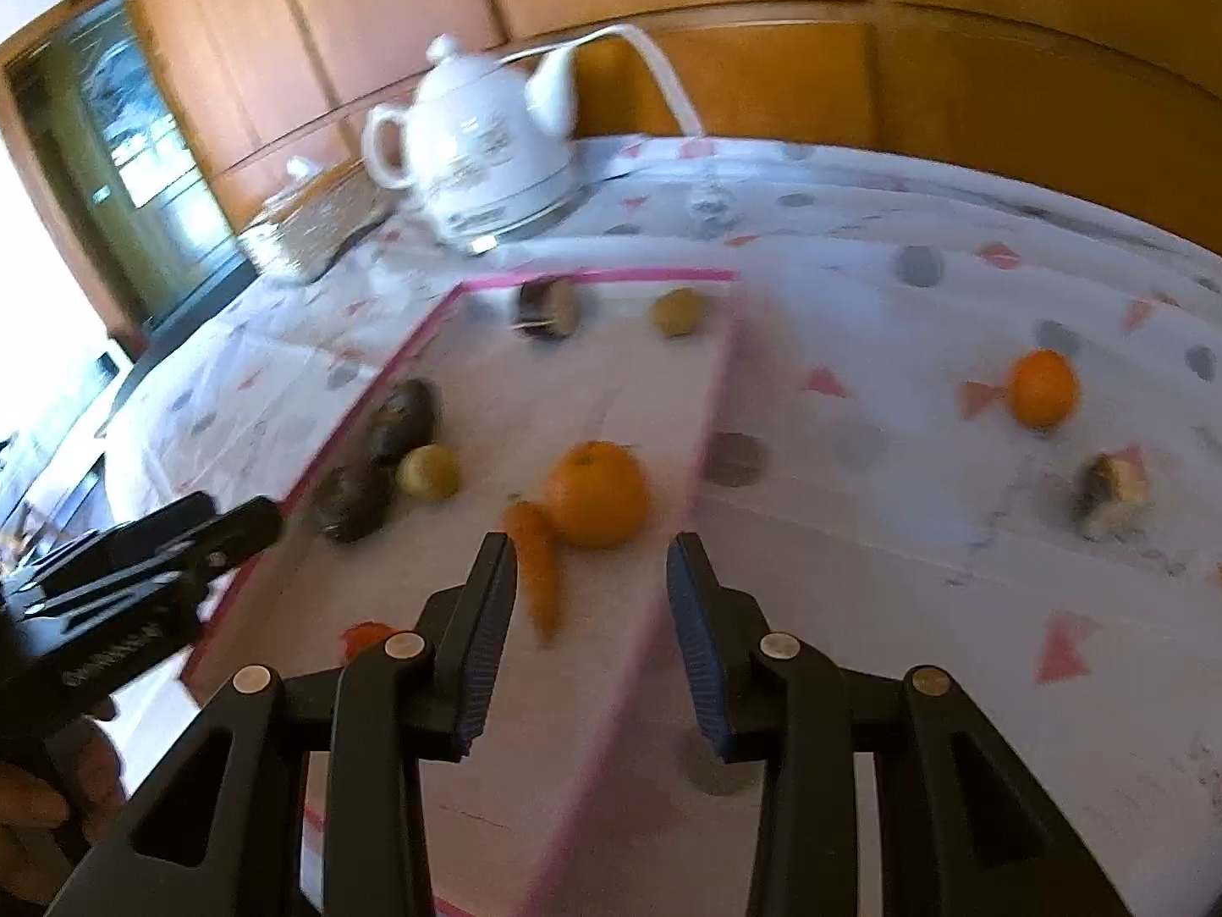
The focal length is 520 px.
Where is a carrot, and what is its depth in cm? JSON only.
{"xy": [528, 528], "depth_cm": 19.3}
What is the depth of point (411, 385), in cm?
26.1
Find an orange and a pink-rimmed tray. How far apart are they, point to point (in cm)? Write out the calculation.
Orange: at (594, 487), depth ≈ 18.3 cm
Pink-rimmed tray: at (500, 811), depth ≈ 13.1 cm
Difference in the image plane ≈ 10.9 cm
Depth difference = 18.3 − 13.1 = 5.2 cm
Straight-line distance = √(difference in the image plane² + depth difference²) = √(10.9² + 5.2²) = 12.1 cm
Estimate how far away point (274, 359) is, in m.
0.425
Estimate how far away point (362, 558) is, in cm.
22.4
